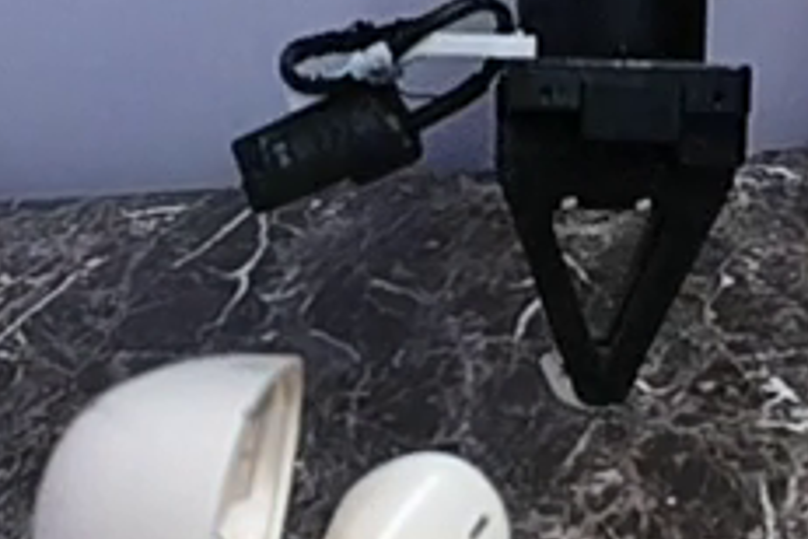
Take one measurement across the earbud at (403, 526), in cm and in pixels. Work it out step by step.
Real size ~ 1.5 cm
Edges: (330, 526), (508, 526)
Size in pixels = 508 - 330 = 178 px
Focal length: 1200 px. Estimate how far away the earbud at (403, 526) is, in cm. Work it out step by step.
Distance = focal length * real size / size in pixels = 1200 * 1.5 / 178 = 10.1 cm
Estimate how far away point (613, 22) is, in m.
0.33
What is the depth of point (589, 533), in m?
0.39
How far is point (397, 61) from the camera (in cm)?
35.2
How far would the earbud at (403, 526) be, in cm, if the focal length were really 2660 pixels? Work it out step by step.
Distance = focal length * real size / size in pixels = 2660 * 1.5 / 178 = 22.4 cm
